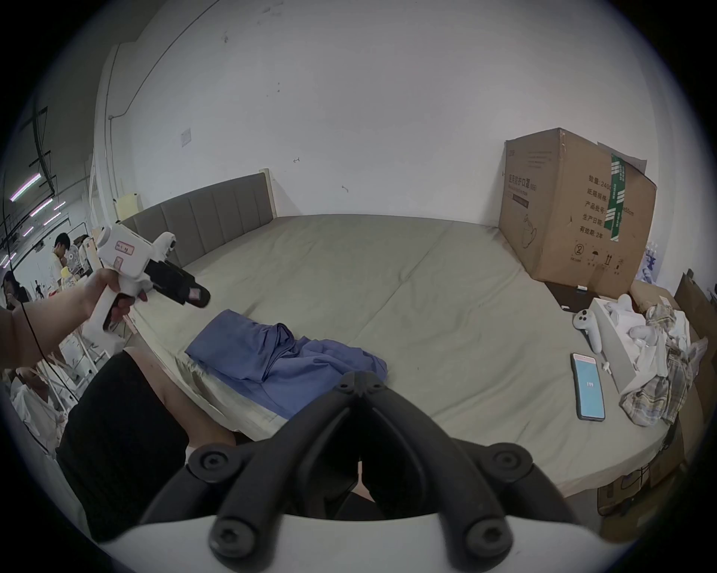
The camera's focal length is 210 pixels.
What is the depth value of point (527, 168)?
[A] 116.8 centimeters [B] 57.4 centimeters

B

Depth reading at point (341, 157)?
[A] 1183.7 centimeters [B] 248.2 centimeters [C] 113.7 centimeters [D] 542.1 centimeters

C

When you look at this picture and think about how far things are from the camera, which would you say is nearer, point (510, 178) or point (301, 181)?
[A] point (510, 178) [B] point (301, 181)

A

